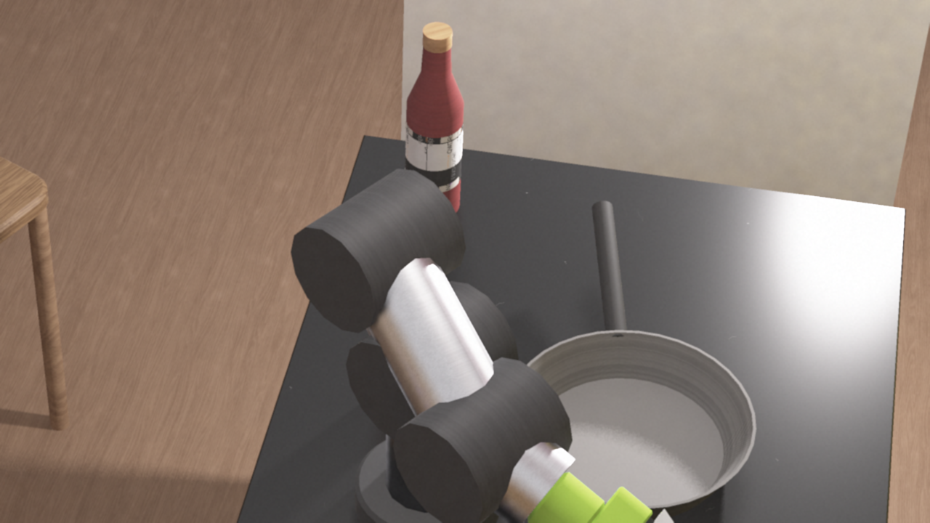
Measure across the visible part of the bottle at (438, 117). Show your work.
Physical span ≈ 5.9 cm
Edge pixels: (406, 116), (463, 118)
Span in pixels = √((463 − 406)² + (118 − 116)²) = 57 px
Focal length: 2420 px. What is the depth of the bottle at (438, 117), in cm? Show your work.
Depth = focal length × physical span ÷ span in pixels = 2420 × 5.9 ÷ 57 = 250.5 cm
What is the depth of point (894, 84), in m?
2.898
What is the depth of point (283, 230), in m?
3.978
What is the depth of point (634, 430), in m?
2.374
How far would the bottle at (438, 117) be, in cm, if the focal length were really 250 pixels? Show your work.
Depth = focal length × physical span ÷ span in pixels = 250 × 5.9 ÷ 57 = 25.9 cm
